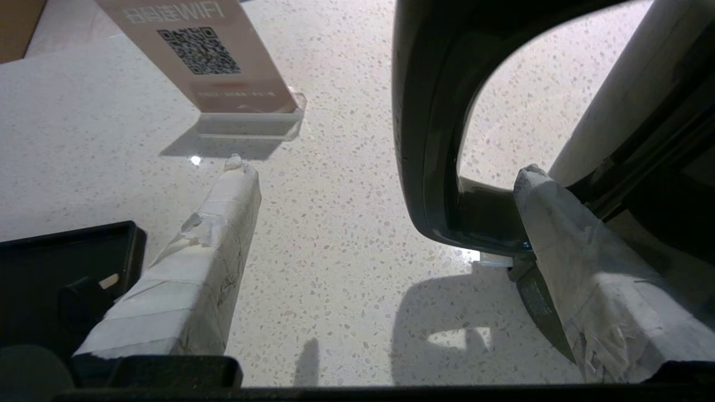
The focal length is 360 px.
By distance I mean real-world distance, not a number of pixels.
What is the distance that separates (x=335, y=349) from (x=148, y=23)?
0.246 metres

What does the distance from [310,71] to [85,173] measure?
236 millimetres

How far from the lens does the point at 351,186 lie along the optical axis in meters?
0.267

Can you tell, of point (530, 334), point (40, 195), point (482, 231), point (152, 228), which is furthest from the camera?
point (40, 195)

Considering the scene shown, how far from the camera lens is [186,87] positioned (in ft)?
0.958

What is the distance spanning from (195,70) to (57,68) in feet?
0.921

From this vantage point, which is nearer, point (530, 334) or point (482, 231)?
point (482, 231)

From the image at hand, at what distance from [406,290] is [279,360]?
9.2 cm

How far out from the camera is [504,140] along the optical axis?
0.254 meters

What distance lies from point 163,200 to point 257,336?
0.491 feet

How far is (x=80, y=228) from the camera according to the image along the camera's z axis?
31.0cm

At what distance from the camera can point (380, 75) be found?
30.5cm

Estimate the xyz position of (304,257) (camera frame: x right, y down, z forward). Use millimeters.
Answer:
(-40, 39, 252)

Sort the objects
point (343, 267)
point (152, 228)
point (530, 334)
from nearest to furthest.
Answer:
point (530, 334), point (343, 267), point (152, 228)

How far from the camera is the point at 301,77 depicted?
32.6 centimetres

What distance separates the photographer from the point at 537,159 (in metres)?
0.243

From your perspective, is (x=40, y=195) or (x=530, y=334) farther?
(x=40, y=195)

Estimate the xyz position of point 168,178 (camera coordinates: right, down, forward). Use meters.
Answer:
(-0.167, -0.020, 0.311)

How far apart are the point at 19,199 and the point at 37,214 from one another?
3.4cm

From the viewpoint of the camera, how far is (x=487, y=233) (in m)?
0.134

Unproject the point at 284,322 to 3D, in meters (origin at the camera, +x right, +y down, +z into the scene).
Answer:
(-0.051, 0.080, 0.236)

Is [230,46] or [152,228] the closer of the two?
[230,46]

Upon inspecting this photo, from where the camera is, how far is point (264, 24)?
1.215 ft
